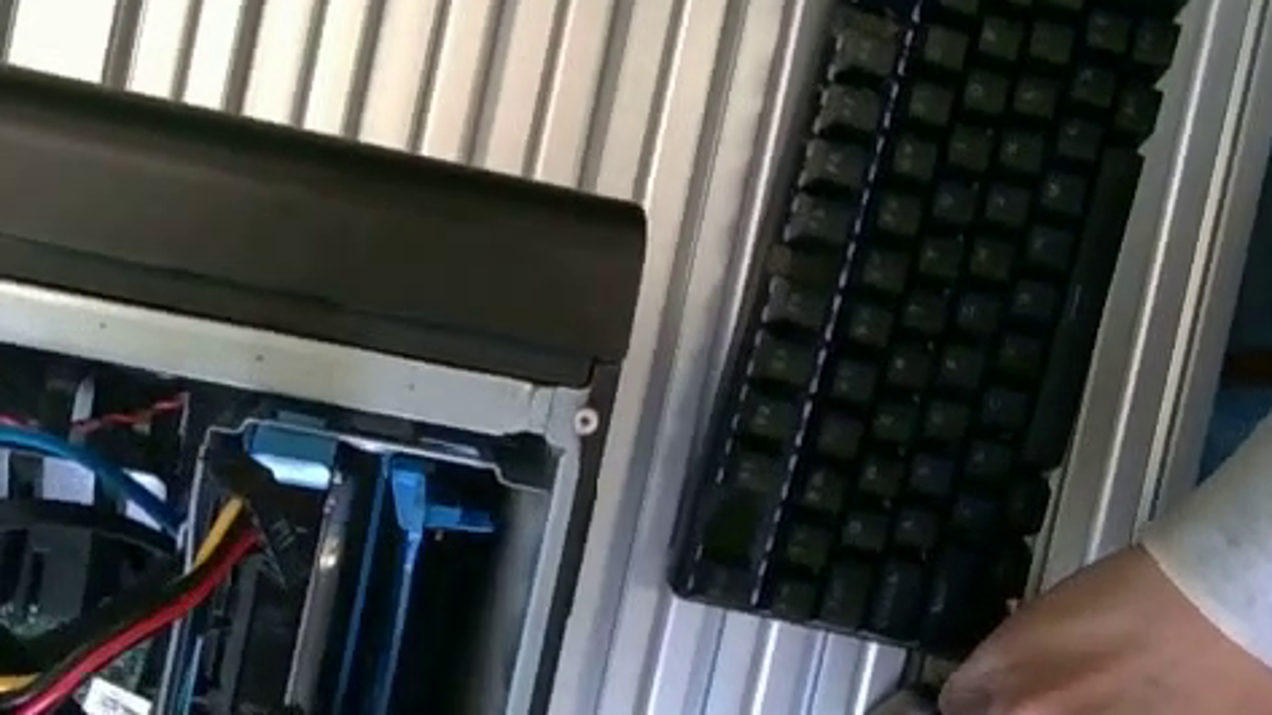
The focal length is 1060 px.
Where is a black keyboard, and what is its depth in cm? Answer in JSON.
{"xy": [937, 264], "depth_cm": 35.6}
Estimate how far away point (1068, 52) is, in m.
0.359
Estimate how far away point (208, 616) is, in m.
0.215
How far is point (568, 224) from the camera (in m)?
0.202
